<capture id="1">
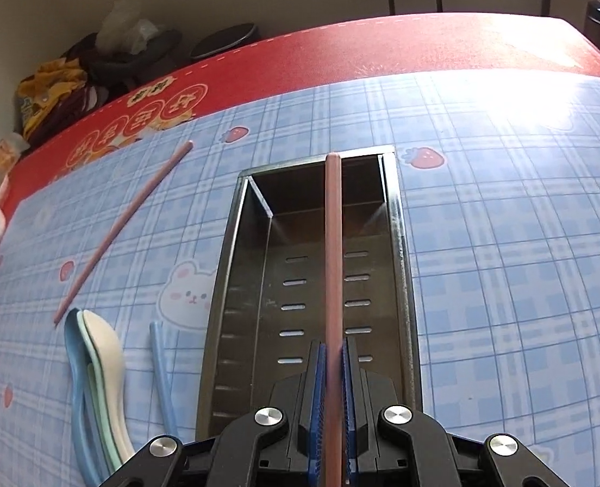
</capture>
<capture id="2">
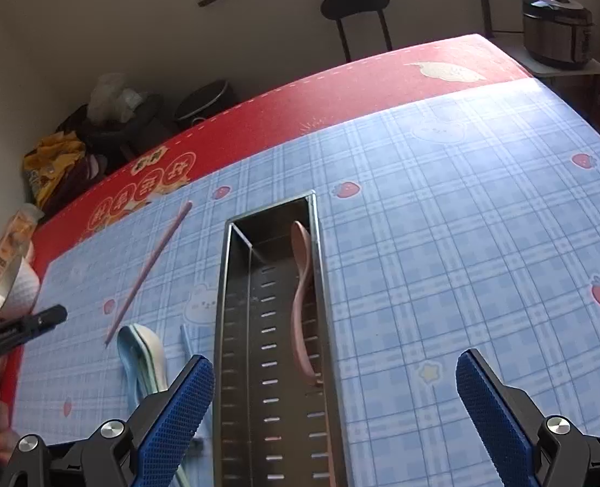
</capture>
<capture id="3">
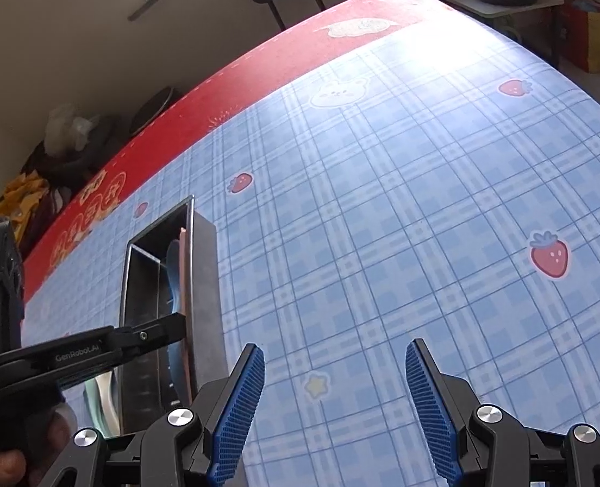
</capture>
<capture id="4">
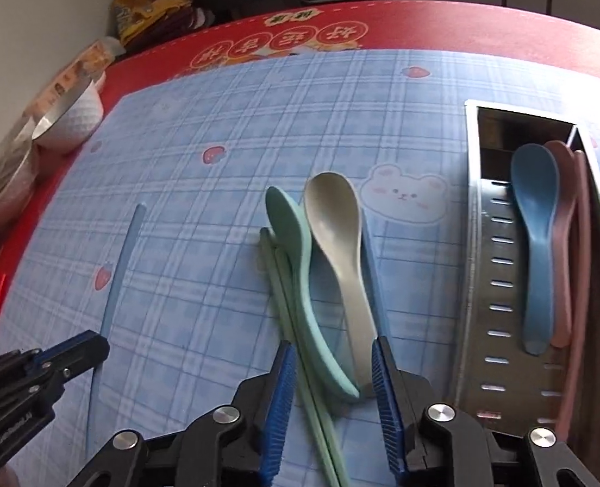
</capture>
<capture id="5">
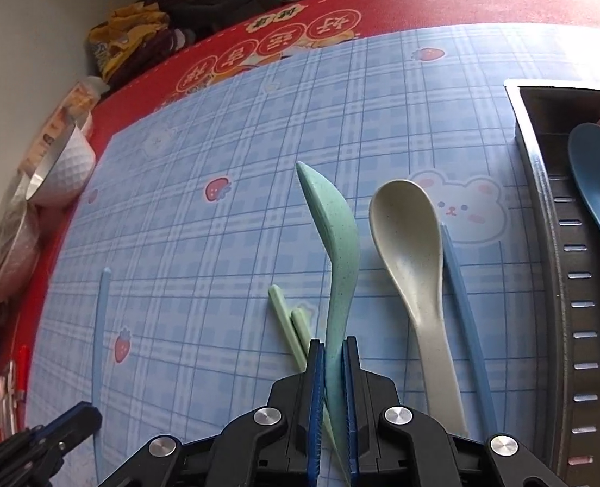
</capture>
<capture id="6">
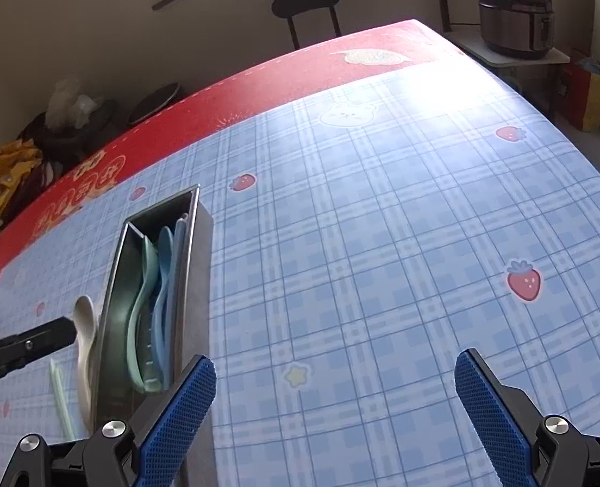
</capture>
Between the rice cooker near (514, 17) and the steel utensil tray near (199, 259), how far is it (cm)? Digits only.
114.9
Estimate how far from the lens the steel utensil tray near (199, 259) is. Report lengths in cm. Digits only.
26.2
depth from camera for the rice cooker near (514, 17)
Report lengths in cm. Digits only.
72.2
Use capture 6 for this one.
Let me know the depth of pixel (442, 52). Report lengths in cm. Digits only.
38.7
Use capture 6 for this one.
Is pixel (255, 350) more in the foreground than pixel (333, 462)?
no
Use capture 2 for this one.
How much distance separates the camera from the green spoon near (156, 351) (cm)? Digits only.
29.6
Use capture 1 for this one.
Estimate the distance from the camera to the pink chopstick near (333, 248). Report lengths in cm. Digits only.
13.0
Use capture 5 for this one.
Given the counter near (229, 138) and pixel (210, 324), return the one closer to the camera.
pixel (210, 324)
